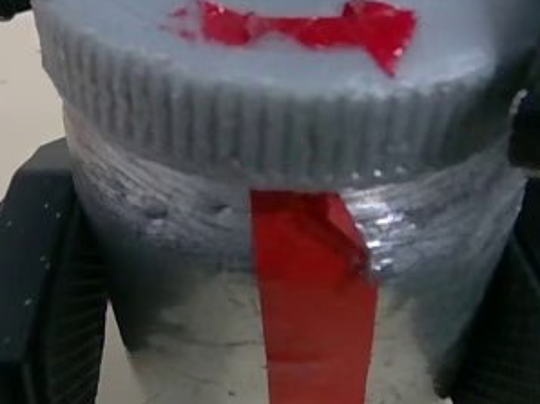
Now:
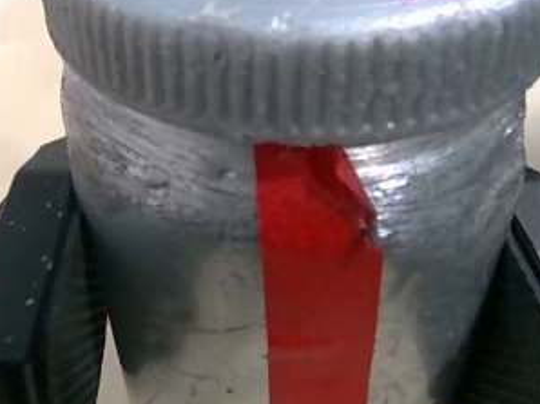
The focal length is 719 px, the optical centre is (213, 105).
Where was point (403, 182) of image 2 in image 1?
moved
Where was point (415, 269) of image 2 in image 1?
on the gripper
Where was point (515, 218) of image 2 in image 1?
on the gripper
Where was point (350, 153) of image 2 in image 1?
moved
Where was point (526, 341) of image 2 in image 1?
on the gripper
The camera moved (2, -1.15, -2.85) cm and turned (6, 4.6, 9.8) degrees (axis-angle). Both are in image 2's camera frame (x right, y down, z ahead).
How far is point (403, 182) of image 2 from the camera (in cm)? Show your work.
Match in image 1: it moved, so can't triangulate
Depth by eye ≈ 5.8 cm
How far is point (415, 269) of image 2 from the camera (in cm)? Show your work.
Match in image 1: it moves with the camera, so can't triangulate
Depth by eye ≈ 6.0 cm
